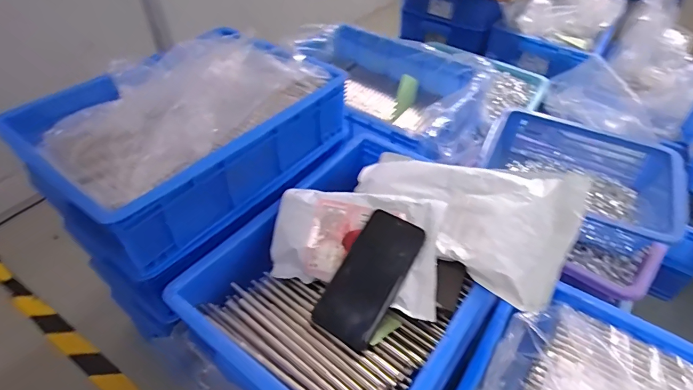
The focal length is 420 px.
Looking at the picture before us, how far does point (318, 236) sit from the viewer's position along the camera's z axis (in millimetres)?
533

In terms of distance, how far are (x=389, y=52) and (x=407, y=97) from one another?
14.0 cm

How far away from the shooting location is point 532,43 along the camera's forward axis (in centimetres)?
120.7

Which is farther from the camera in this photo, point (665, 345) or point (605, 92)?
point (605, 92)

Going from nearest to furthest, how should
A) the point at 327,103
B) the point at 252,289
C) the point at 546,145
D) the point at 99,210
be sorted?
the point at 99,210 → the point at 252,289 → the point at 327,103 → the point at 546,145

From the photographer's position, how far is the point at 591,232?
70.1cm

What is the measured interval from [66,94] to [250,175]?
0.29 metres

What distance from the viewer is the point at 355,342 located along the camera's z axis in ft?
1.54

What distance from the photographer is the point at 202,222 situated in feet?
1.74

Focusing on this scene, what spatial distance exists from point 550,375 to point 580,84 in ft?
2.69

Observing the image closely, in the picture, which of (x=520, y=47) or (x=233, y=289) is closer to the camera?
(x=233, y=289)

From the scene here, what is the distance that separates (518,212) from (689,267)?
0.59 meters

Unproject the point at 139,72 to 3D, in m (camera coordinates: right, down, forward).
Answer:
(-0.310, -0.184, 0.626)

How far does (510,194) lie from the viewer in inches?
20.96

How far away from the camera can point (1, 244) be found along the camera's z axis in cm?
103.4

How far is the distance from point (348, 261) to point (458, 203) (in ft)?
0.52

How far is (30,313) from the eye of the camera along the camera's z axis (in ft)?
3.06

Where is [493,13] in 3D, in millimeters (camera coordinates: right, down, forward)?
(429, -531, 1217)

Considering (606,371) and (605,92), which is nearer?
(606,371)

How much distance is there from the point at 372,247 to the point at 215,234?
21.0 centimetres

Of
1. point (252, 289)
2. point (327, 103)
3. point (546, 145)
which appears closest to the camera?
point (252, 289)

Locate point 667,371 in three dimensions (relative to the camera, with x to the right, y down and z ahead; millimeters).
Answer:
(411, 225, 532)

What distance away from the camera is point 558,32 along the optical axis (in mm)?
1171
